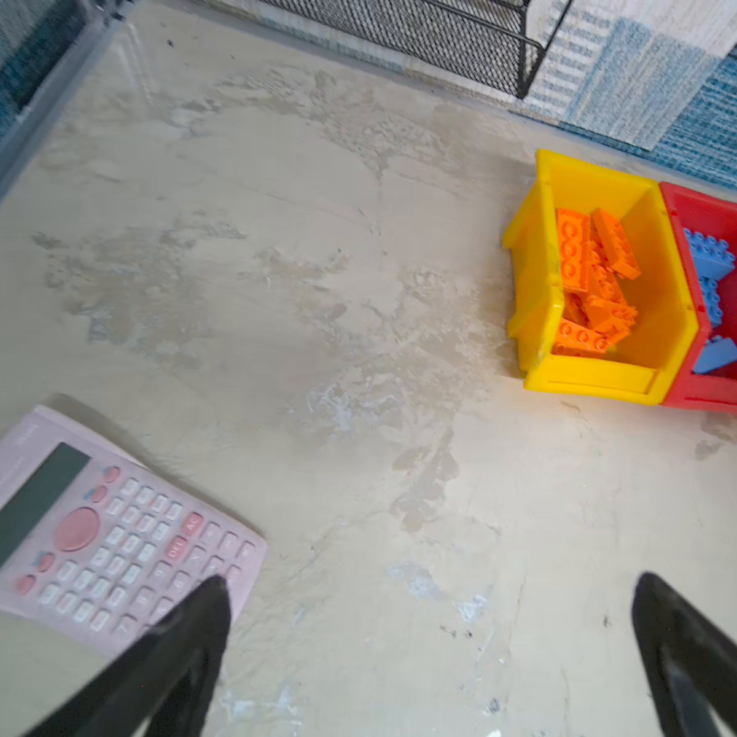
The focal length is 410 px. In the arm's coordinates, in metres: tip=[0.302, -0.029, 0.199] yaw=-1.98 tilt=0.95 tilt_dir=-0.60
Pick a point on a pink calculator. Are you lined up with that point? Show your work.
Pink calculator: at (80, 530)
Going straight down, the gripper lands at: (348, 582)
Error right in the picture ≈ -0.144 m
Error up in the picture ≈ 0.025 m
Picture right, in the arm's axes = (cos(yaw), sin(yaw)) = (cos(-1.98), sin(-1.98)) = (-0.398, -0.917)
Picture up, in the arm's axes = (-sin(yaw), cos(yaw)) = (0.917, -0.398)
Move = error right × picture right + error up × picture up = -0.144 × (-0.398, -0.917) + 0.025 × (0.917, -0.398) = (0.080, 0.122) m
New position = tip + move = (0.302, -0.029) + (0.080, 0.122) = (0.382, 0.093) m
Distance to move = √(0.080² + 0.122²) = 0.146 m
Lined up (within 0.02 m)? 0.146 ≥ 0.02, so no
